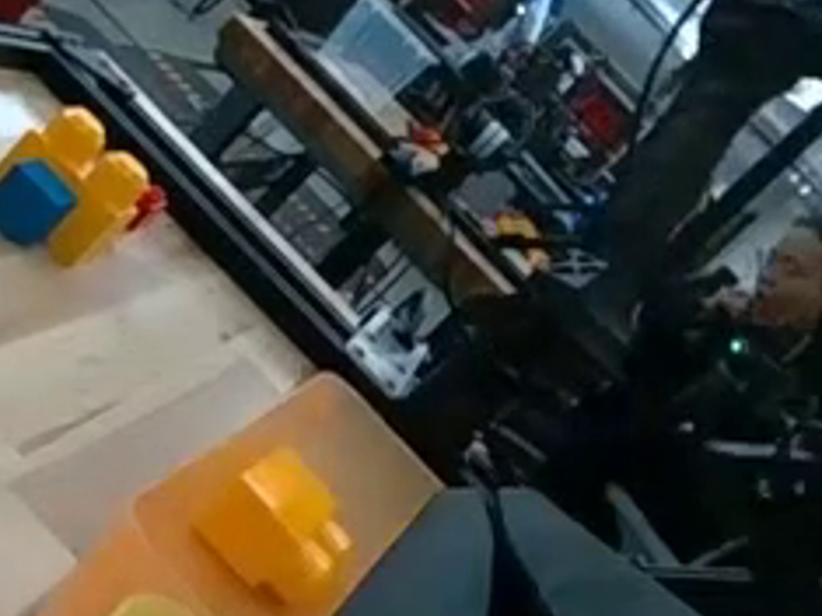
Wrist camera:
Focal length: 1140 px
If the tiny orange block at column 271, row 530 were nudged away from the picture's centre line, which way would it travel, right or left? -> left
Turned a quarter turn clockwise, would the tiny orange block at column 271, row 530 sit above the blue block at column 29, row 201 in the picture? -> no
